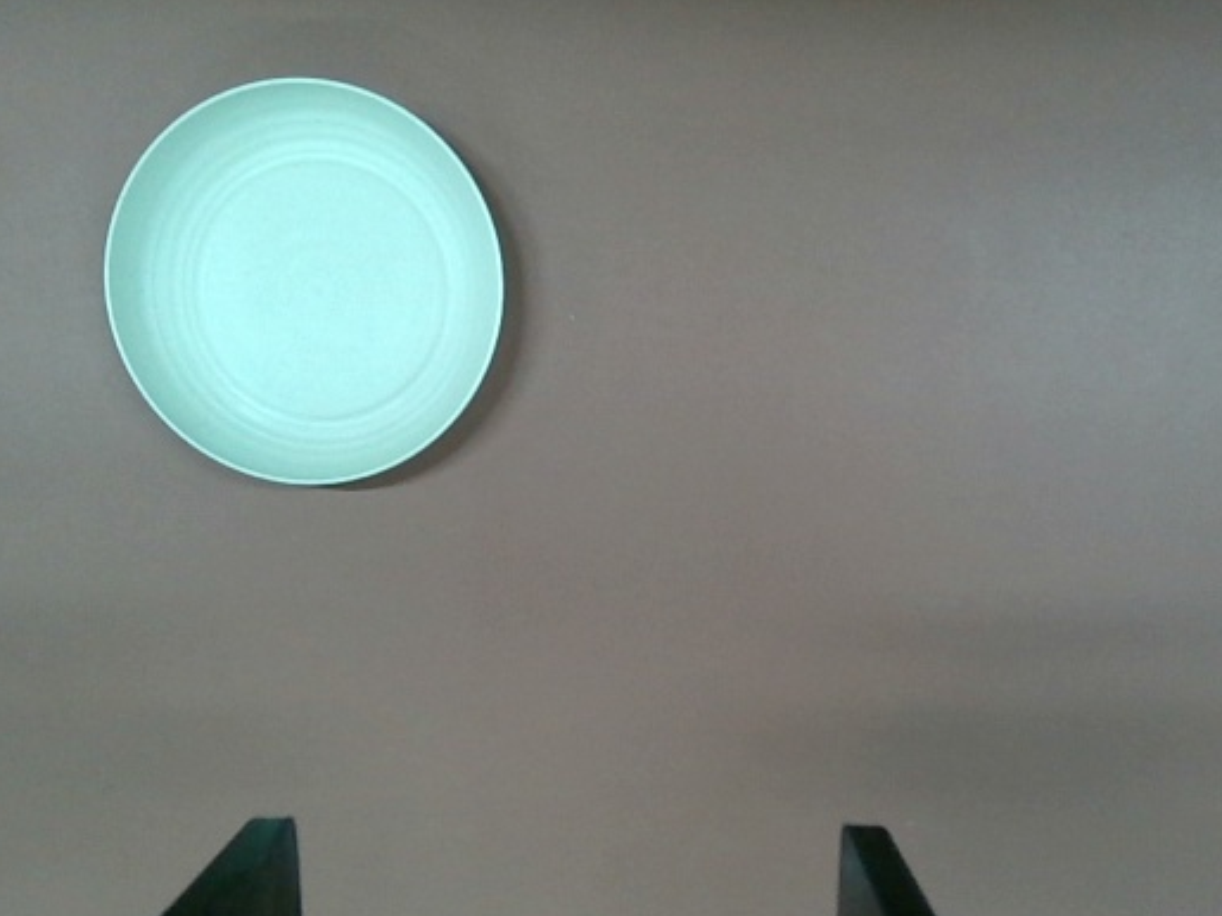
- How broad is the green plate?
1. 12 cm
2. 23 cm
- 2. 23 cm
- Say the depth of the green plate.
1. 54 cm
2. 184 cm
3. 339 cm
4. 100 cm
- 1. 54 cm
